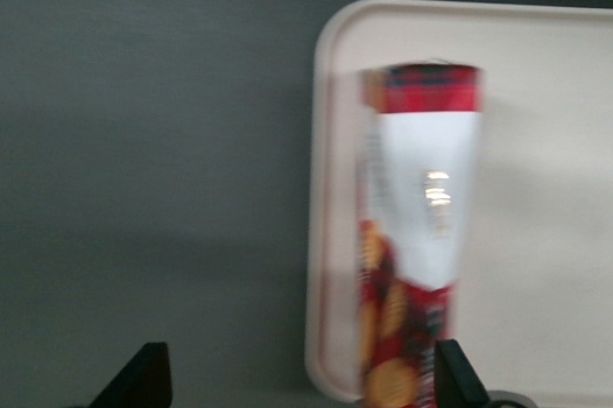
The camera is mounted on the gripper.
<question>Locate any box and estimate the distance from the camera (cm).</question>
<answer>(422, 253), 20.0 cm</answer>
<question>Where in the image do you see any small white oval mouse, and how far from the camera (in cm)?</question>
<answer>small white oval mouse not visible</answer>
